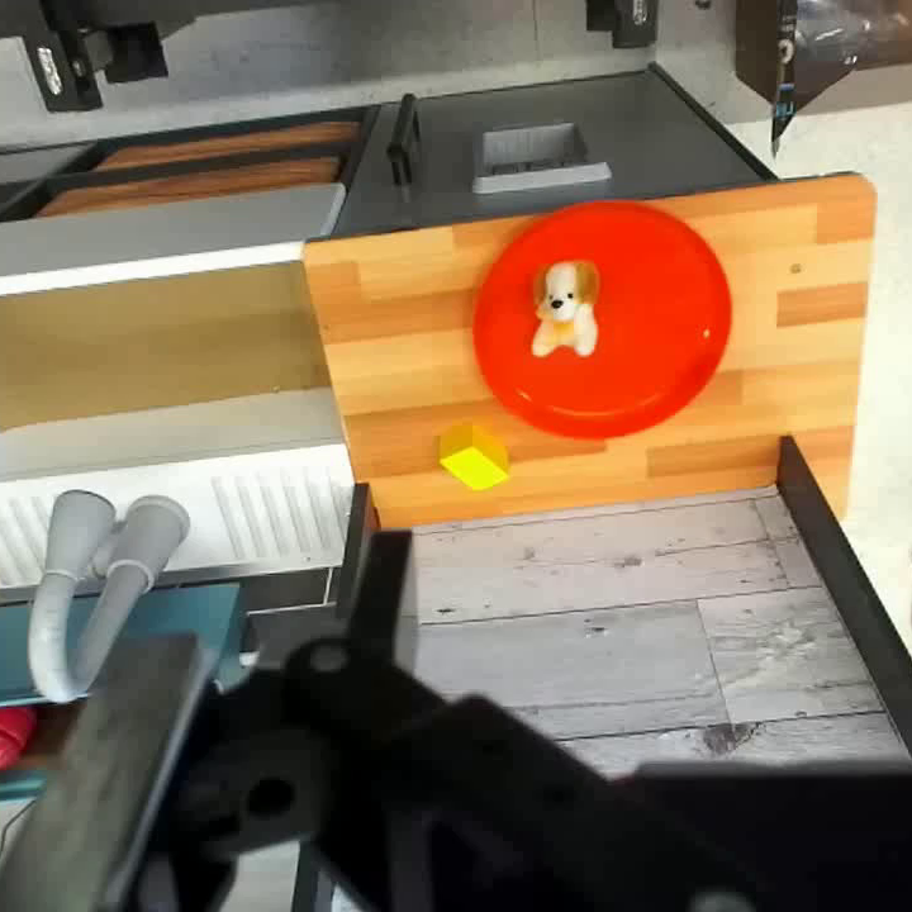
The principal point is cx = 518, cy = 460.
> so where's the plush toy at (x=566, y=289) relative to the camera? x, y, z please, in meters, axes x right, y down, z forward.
(0.035, -0.110, 0.604)
